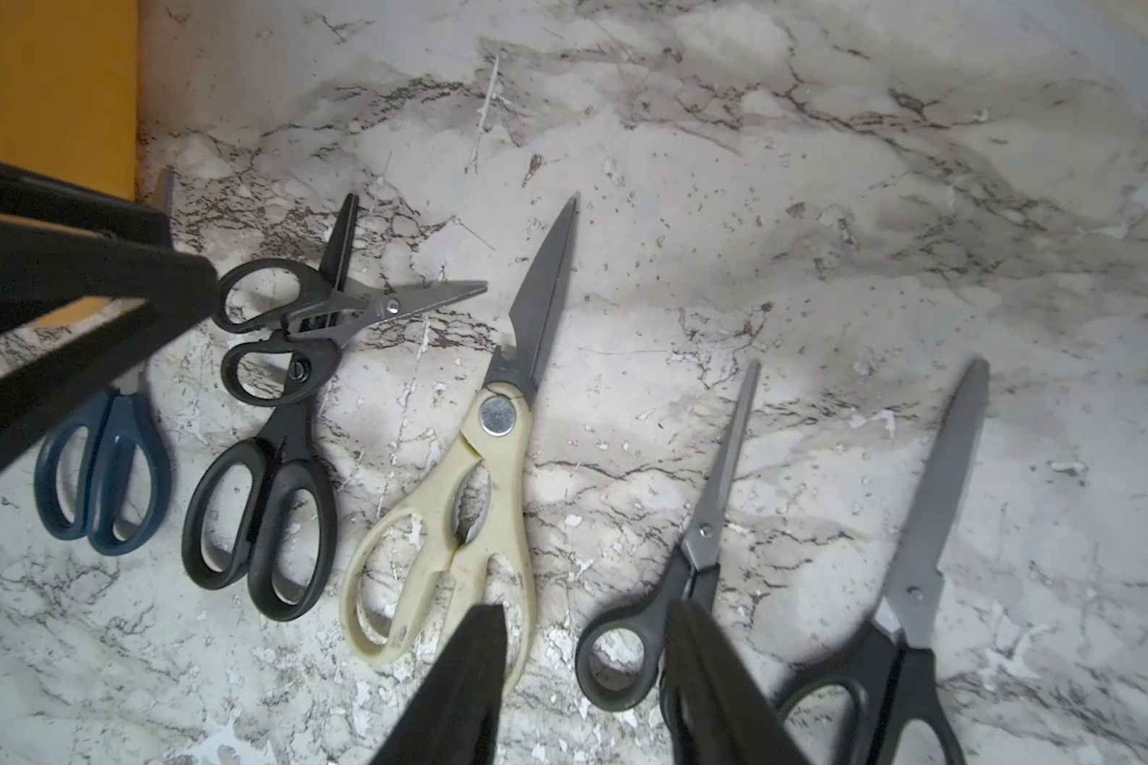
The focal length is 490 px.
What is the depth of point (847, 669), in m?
0.176
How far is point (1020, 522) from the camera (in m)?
0.173
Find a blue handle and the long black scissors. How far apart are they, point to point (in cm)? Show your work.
Blue handle: pixel (130, 429), depth ≈ 22.4 cm
Long black scissors: pixel (275, 453), depth ≈ 21.5 cm
Difference in the image plane ≈ 7.3 cm
Depth difference = 22.4 - 21.5 = 0.9 cm
Total distance = √(difference in the image plane² + depth difference²) = √(7.3² + 0.9²) = 7.4 cm
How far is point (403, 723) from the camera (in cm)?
6.4
